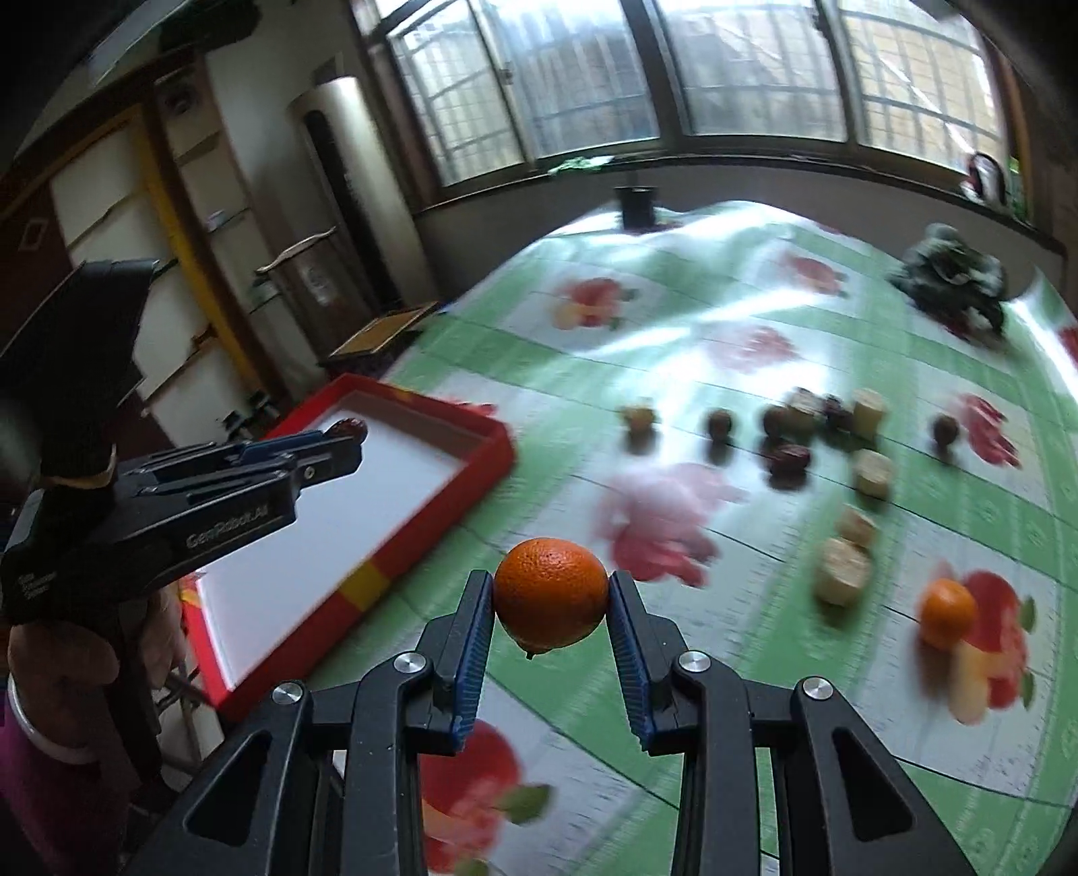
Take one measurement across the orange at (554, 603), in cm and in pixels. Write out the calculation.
Real size ≈ 3.2 cm
Endpoints: (532, 538), (568, 645)
Size in pixels = sqrt((568 - 532)^2 + (645 - 538)^2) = 113 px
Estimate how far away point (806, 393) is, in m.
0.234
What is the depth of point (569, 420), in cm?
31.0
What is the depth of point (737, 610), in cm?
17.3
